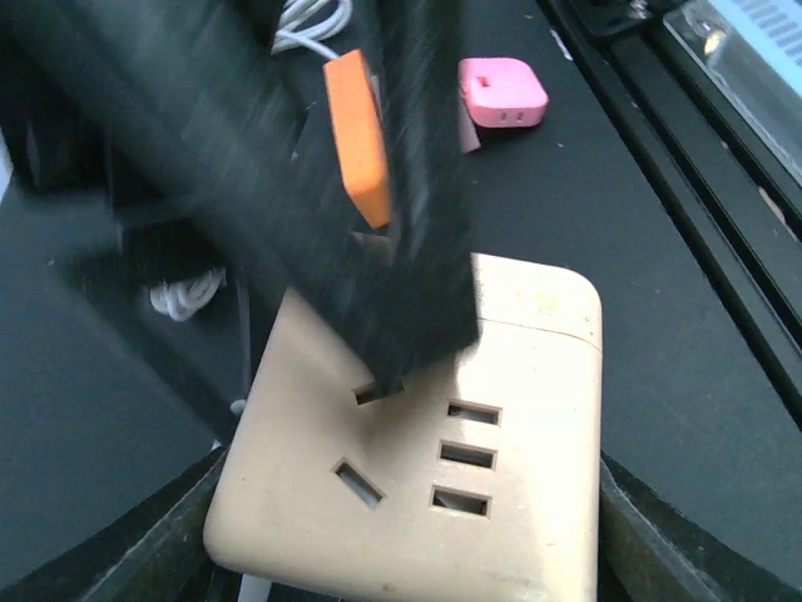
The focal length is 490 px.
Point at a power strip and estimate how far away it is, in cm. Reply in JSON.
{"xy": [453, 488], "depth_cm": 7.5}
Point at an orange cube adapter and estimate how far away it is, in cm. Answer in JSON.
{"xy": [352, 100], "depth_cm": 36.5}
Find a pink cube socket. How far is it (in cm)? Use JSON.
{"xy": [505, 94], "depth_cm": 35.1}
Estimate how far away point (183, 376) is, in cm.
13.6
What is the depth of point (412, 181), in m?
0.066
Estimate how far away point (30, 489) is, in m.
0.382
